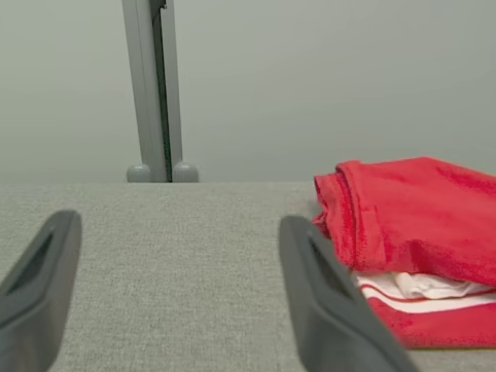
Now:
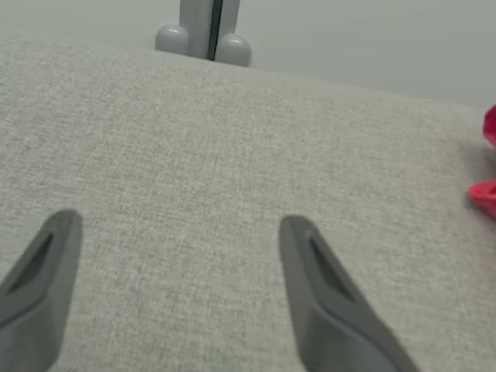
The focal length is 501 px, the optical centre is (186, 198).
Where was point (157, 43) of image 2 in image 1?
[128, 178]
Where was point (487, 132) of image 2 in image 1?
[316, 192]
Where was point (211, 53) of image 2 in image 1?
[168, 178]
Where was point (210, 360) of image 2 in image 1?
[172, 315]
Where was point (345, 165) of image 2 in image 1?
[239, 224]
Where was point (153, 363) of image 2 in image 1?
[146, 320]
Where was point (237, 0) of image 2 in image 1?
[179, 139]
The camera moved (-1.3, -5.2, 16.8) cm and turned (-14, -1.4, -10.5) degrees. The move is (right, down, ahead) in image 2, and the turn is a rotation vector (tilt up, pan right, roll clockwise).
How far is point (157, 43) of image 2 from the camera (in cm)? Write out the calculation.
Same point in image 1: (128, 178)
Lens distortion: small
Corrected for the turn = (128, 178) rotated by (14, 1.4, 10.5) degrees = (154, 43)
Shift in x = 154 − 157 = -3 px, too small to triangulate
Estimated depth ≈ 57.5 cm
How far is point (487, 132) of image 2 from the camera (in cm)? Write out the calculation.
Same point in image 1: (316, 192)
Lens distortion: small
Corrected for the turn = (316, 192) rotated by (14, 1.4, 10.5) degrees = (343, 93)
Shift in x = 343 − 487 = -144 px
Pixels from centre = 343 − 186 = 157 px
Depth = (focal length × move right − pixels from centre × move ahead) ÷ shift = (501 × (-1.3) − 157 × 16.8) ÷ (-144) = (-651.3 − 2637.6) ÷ (-144) = -3288.9 ÷ (-144) = 22.8 cm
